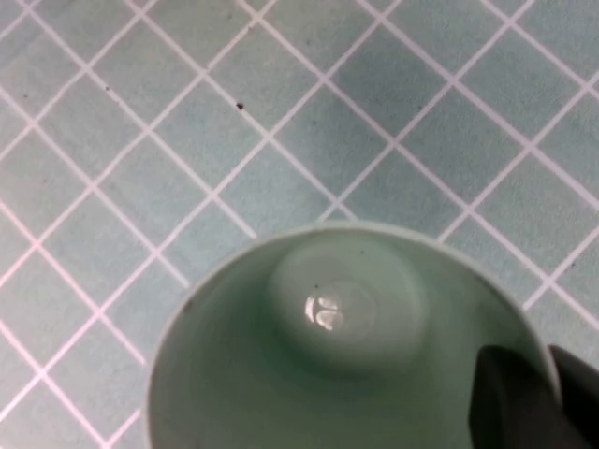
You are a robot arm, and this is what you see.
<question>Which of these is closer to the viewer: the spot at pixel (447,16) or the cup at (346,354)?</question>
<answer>cup at (346,354)</answer>
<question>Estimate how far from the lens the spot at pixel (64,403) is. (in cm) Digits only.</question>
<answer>28.1</answer>
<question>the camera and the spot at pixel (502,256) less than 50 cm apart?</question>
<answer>yes</answer>
